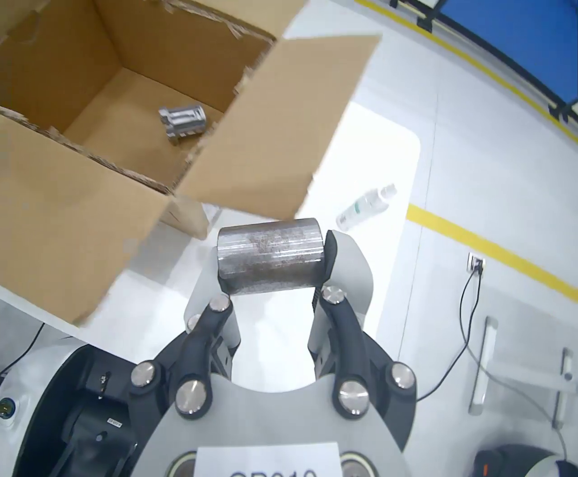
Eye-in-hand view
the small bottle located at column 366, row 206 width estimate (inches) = 1.3
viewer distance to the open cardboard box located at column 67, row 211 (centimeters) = 17.1
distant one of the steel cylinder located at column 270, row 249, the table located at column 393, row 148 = table
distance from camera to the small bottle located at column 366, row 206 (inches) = 12.1
